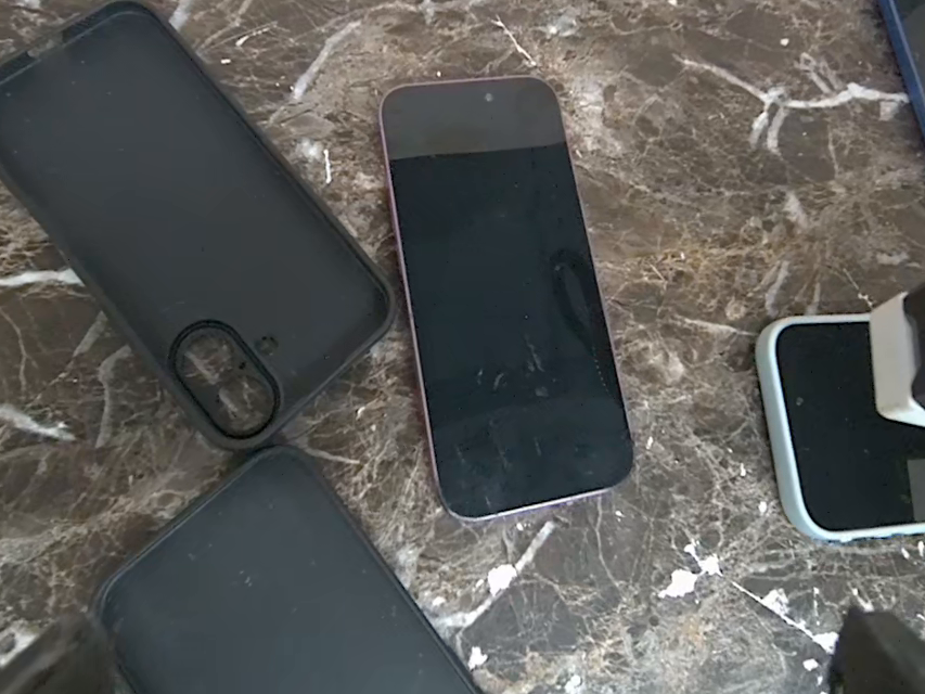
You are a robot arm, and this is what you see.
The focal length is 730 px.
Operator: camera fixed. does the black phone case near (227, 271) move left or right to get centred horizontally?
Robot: right
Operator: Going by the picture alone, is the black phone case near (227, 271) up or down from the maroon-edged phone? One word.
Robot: up
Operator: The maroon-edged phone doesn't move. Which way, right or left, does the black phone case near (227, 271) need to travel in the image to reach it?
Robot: right
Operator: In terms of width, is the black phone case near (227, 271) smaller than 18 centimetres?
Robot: yes
